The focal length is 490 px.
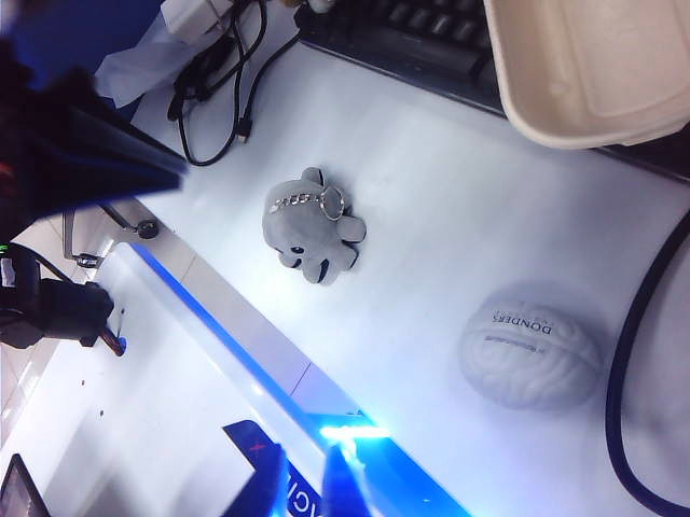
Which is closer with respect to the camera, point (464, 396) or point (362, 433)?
point (464, 396)

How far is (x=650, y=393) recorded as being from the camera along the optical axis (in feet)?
0.85

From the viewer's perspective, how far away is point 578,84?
269 mm

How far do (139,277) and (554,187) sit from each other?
42.2 cm

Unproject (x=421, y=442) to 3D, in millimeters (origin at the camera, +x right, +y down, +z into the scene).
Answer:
(46, 122, 323)

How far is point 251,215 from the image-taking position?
1.481 feet

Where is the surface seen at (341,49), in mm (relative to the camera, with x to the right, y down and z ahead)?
(-8, -167, 394)

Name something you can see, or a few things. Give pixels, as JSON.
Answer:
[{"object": "thick black cable", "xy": [618, 373]}]

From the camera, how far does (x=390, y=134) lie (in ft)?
1.25

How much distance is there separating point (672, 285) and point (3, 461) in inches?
29.28

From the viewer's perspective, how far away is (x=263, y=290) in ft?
1.40

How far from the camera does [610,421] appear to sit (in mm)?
248

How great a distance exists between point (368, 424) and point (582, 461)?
0.453ft

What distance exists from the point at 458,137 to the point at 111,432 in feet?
1.46

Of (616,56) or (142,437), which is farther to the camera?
(142,437)

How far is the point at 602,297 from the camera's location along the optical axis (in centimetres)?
28.1

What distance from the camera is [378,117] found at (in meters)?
0.39

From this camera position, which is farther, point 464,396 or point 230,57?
point 230,57
